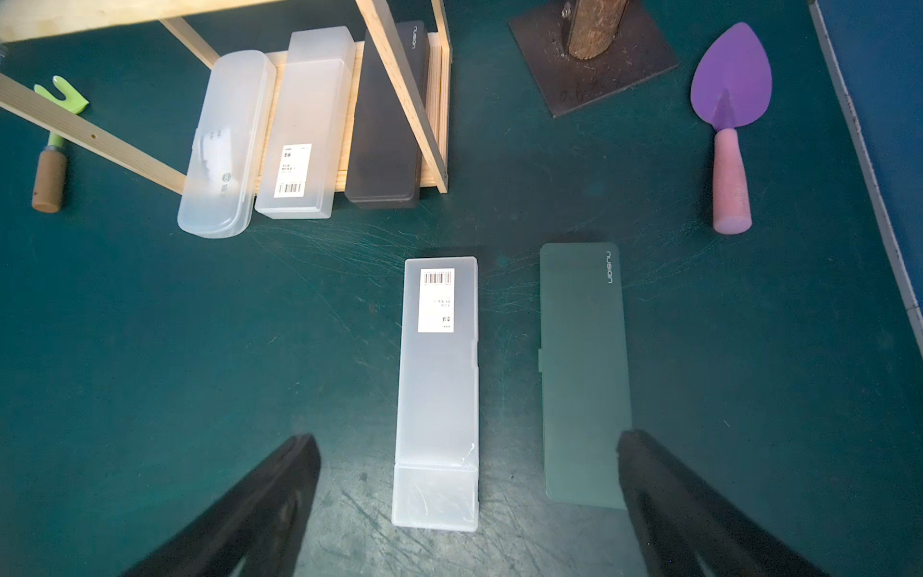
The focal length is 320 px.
Question: Please check if the fingers are aligned to the black case near (382, 177) within 4.8 cm. Yes or no?
Answer: No

Question: For this image, determine the depth of the frosted labelled case near (437, 447).
Answer: 27.6 cm

Question: distance left right from fingers to the purple toy shovel near (732, 81)?
Answer: 27.7 cm right

Question: In which lateral direction, left or right, does the frosted labelled case near (437, 447) sit relative to the gripper?
Answer: Left

Question: wrist cam says up or down from the gripper's centerline for the purple toy shovel near (732, 81)?
Answer: Up

